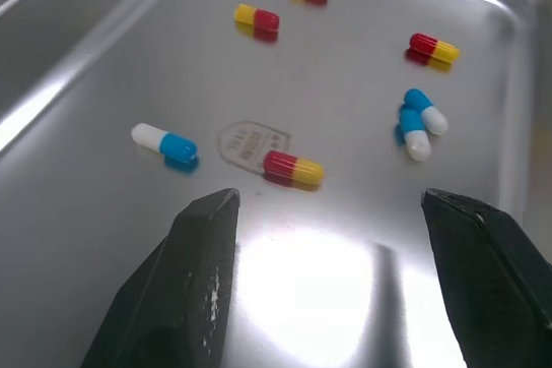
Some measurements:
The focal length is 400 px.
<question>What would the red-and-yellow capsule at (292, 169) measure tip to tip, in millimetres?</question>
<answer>21 mm.</answer>
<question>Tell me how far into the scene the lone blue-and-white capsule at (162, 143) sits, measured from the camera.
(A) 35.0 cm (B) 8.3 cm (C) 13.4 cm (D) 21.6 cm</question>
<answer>(C) 13.4 cm</answer>
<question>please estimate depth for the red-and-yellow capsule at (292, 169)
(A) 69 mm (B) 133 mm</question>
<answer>(B) 133 mm</answer>
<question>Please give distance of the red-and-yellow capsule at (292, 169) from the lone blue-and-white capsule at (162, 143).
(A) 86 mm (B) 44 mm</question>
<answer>(B) 44 mm</answer>
